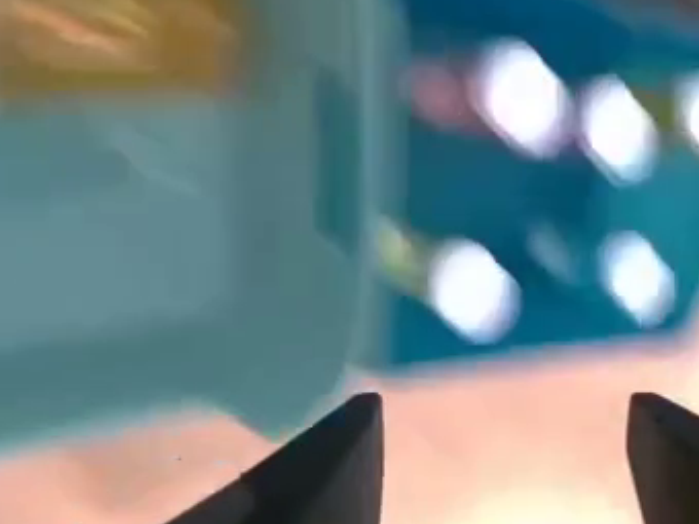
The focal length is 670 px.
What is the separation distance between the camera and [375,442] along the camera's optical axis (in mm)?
94

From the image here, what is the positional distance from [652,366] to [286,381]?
272 millimetres

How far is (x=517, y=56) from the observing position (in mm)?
204

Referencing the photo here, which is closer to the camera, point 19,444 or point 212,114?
point 19,444

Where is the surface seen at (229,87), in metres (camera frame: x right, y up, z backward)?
(-0.037, 0.054, -0.221)

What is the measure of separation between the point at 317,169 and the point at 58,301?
0.09 m

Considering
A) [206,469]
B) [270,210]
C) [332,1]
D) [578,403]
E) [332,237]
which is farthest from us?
[578,403]

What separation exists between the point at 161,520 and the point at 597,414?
0.780 feet

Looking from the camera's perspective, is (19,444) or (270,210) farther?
(270,210)

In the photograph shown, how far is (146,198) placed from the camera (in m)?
0.22

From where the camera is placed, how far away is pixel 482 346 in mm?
231

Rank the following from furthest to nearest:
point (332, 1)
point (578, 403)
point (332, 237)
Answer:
point (578, 403) → point (332, 237) → point (332, 1)

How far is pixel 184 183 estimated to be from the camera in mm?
226

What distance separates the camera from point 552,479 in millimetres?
359

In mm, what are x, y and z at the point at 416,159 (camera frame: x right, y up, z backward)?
(27, 41, -268)

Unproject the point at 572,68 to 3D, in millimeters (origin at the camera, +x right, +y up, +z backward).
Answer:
(92, 80, -270)

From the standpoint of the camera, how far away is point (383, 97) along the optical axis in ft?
0.55

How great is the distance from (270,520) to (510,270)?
0.25 metres

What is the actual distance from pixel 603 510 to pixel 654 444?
1.143ft

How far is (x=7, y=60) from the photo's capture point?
0.567 feet

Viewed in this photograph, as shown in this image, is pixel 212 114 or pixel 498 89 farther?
pixel 212 114

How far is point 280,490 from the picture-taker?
0.07 metres

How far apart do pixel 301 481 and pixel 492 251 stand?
234 mm
